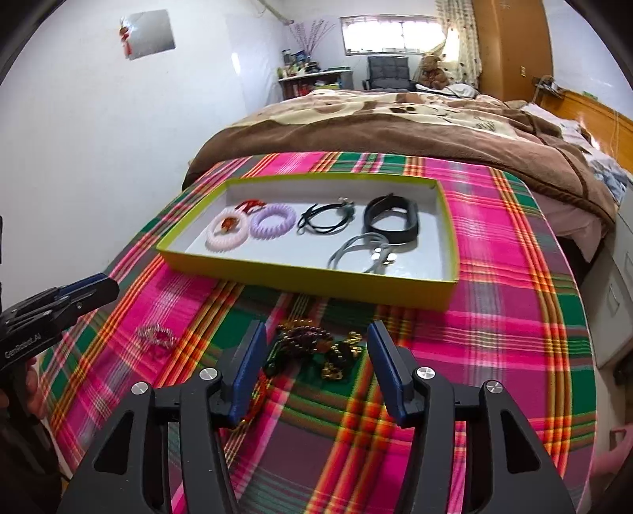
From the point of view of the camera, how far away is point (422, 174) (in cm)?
30.8

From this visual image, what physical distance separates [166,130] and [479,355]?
1.806 meters

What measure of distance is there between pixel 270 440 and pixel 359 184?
0.260 meters

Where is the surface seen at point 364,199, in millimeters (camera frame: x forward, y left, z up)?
(270, -58, 76)

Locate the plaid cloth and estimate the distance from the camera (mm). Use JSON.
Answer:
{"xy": [494, 316], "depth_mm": 145}

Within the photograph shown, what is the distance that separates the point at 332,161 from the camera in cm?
37.8

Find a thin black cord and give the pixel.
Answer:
(325, 218)

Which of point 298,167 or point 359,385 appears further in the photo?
point 298,167

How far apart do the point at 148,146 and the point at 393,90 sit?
217.1 centimetres

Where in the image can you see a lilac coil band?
(273, 220)

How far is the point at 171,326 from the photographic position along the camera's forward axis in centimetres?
18.9

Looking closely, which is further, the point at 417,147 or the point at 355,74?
the point at 355,74

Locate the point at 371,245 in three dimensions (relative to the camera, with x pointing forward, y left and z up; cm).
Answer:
(21.8, -5.2, 1.9)

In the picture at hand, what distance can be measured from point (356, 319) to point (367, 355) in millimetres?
30

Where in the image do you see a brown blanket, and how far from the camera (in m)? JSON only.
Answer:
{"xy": [395, 134], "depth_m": 0.637}

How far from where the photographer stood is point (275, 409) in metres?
0.131

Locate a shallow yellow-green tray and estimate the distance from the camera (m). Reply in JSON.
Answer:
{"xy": [316, 285], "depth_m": 0.177}

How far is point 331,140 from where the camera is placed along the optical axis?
68.5cm

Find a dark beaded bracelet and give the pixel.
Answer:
(302, 336)

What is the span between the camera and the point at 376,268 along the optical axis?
0.189 metres

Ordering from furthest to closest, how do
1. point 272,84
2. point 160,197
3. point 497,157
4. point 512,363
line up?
1. point 272,84
2. point 160,197
3. point 497,157
4. point 512,363

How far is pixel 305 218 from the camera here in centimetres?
25.4

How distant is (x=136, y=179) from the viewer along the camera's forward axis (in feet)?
3.666
